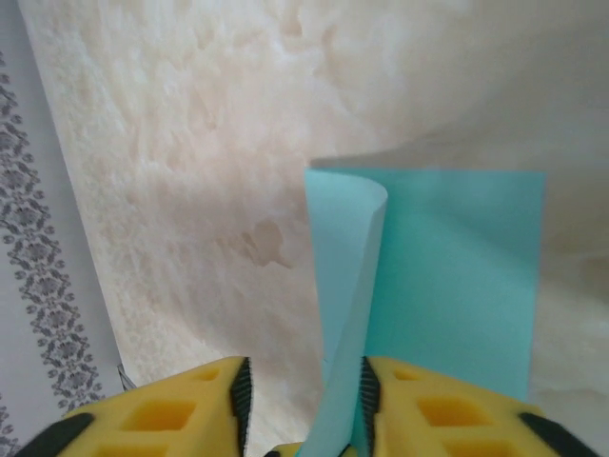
| the spot at [144, 221] distance from viewpoint | 36 cm |
| range to the spot at [120, 195] | 40 cm |
| camera depth of the spot at [172, 168] | 28 cm |
| depth to the spot at [8, 120] | 57 cm |
| depth to the spot at [374, 407] | 9 cm |
| the spot at [286, 369] or the spot at [83, 393] nearer camera | the spot at [286, 369] |
